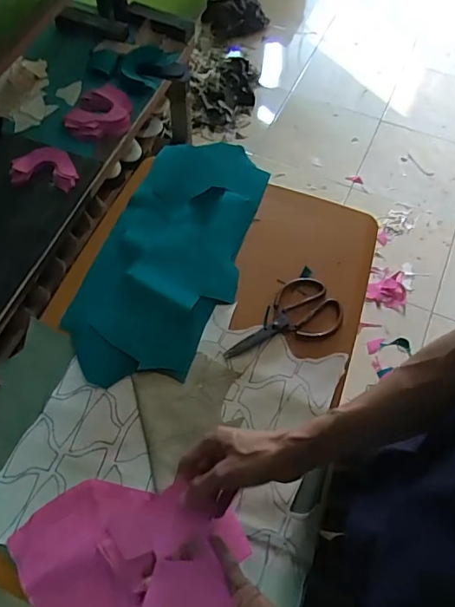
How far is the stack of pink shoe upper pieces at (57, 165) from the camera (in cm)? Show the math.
Endpoints: (10, 167), (79, 177)
Physical size ~ 14.9 cm
Apparent size = sqrt((79 - 10)**2 + (177 - 167)**2) = 70 px
Focal length ~ 490 px
Depth = focal length * physical size / apparent size = 490 * 14.9 / 70 = 104.3 cm
